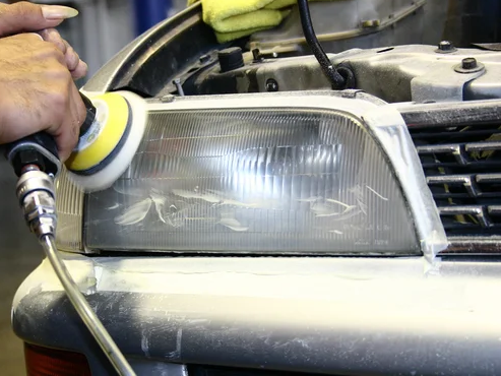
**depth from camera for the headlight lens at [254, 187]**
Its depth is about 97.9 cm.

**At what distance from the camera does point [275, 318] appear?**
Looks like 89.9 cm.

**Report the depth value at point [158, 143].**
It's roughly 102.4 cm from the lens.

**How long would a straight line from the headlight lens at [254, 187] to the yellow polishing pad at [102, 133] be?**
About 16.9 cm, straight-line.

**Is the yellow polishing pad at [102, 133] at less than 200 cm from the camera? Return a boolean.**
True

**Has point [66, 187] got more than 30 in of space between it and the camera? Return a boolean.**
True

